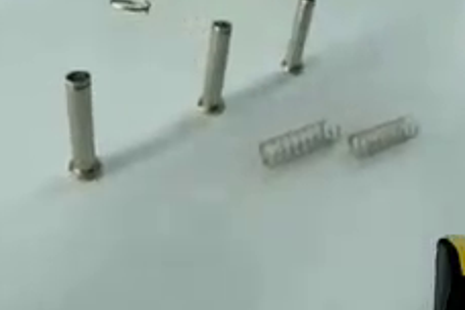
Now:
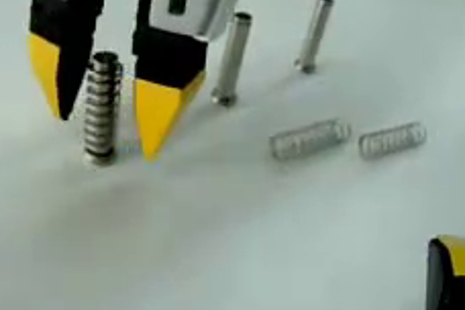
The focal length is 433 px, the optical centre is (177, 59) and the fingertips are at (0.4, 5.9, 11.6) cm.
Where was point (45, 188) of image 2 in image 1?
[35, 204]
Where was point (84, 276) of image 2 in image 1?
[77, 288]
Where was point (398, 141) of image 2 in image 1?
[389, 137]
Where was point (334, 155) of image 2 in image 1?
[324, 156]
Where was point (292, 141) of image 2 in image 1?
[282, 146]
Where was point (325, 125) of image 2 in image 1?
[314, 127]
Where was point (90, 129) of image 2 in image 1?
[74, 147]
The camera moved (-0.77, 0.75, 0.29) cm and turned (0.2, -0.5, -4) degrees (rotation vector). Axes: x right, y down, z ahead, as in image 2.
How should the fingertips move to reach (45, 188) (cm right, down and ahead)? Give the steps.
In image 1: (35, 204)
Lens distortion: too large to triangulate
Estimated depth ≈ 18.6 cm
Right of the camera ≈ -6.0 cm
Down from the camera ≈ 5.9 cm
From the fingertips = (right, down, depth) - fingertips = (-6.0, 5.9, 18.6) - (0.4, 5.9, 11.6) = (-6.4, 0.0, 7.0) cm
Would the fingertips close on that exact spot? no
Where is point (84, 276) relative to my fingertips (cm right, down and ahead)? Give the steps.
In image 1: (77, 288)
Lens distortion: too large to triangulate
Estimated depth ≈ 15.0 cm
Right of the camera ≈ -3.6 cm
Down from the camera ≈ 8.4 cm
From the fingertips = (right, down, depth) - fingertips = (-3.6, 8.4, 15.0) - (0.4, 5.9, 11.6) = (-4.0, 2.5, 3.4) cm
Would the fingertips close on that exact spot? no
